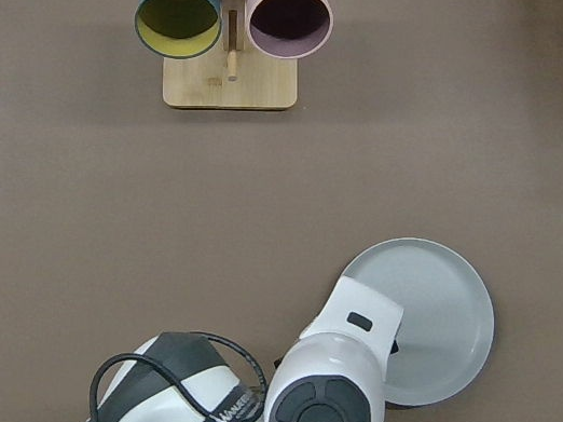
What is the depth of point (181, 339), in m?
0.575
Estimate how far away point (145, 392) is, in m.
0.536
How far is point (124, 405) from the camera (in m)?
0.525
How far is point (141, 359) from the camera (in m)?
0.558
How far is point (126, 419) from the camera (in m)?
0.519
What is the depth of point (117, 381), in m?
0.559
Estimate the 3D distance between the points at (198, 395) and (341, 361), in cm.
10.8
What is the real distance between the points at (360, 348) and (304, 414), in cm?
13.1
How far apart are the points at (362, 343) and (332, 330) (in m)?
0.027
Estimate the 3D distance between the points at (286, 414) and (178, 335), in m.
0.122
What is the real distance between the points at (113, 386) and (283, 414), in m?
0.137
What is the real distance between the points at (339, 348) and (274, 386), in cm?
6.6
